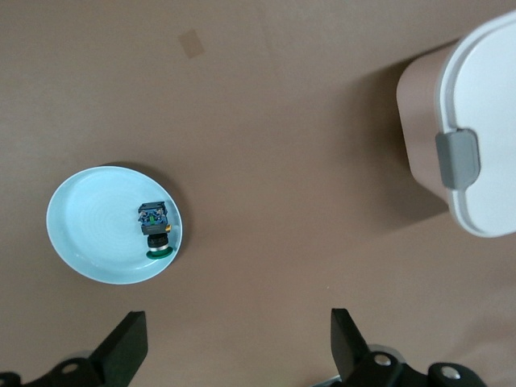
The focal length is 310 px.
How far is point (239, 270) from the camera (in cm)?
51.2
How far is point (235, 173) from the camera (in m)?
0.459
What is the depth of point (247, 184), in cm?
46.6
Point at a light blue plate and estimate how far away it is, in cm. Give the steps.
Pixel: (93, 229)
Endpoints: (47, 224), (181, 224)
Apparent size = 181 - 47 = 134 px
True size: about 18.5 cm
Distance from the camera = focal length * true size / apparent size = 310 * 18.5 / 134 = 42.8 cm
